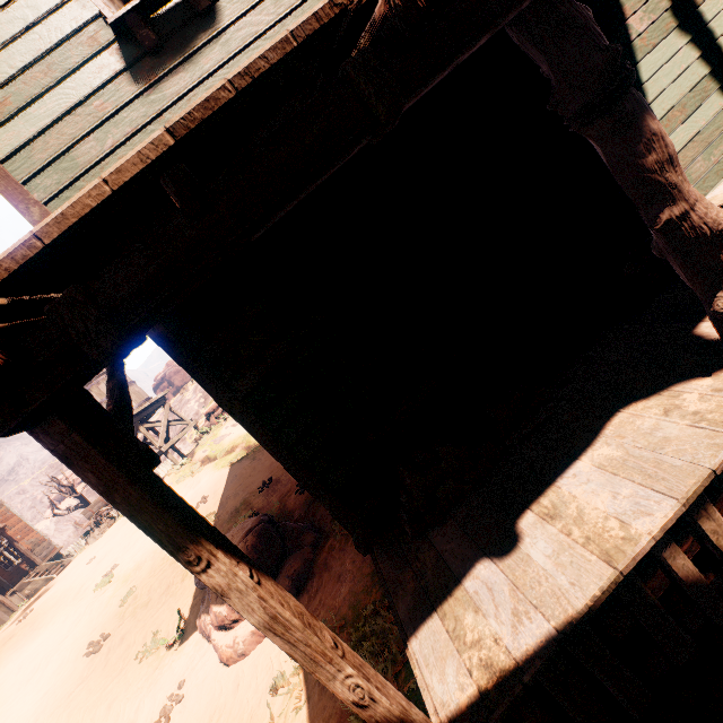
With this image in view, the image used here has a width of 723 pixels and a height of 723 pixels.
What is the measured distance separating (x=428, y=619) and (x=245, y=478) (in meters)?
11.5

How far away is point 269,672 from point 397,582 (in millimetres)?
3443

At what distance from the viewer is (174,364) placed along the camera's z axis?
50125 millimetres

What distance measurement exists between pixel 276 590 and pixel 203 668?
6.43 metres

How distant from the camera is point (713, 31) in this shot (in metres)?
4.18

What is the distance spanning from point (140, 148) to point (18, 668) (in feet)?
52.1

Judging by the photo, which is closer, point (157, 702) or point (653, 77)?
point (653, 77)

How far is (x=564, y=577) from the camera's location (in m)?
2.04

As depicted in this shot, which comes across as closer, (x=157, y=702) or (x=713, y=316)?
(x=713, y=316)

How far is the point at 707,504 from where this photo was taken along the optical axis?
2043 millimetres

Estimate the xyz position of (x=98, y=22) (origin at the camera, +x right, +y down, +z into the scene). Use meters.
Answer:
(-2.21, -2.85, 3.04)

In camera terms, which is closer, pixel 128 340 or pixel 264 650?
pixel 128 340

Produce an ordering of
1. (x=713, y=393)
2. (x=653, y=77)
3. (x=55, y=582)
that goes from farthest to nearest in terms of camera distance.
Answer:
(x=55, y=582)
(x=653, y=77)
(x=713, y=393)

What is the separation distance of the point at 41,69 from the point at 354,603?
6.37 m

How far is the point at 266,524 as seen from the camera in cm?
703

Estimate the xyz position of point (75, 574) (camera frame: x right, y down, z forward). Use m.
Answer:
(-11.86, 8.82, 14.98)

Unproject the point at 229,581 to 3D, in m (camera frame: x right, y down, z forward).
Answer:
(-0.59, 0.99, 1.62)

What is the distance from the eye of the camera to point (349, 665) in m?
1.76

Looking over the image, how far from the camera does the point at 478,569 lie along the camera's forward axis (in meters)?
2.48

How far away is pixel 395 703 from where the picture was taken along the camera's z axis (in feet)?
6.06

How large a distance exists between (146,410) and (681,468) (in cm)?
2171

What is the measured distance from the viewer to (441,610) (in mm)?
2455

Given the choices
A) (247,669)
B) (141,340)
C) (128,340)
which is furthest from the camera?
(247,669)
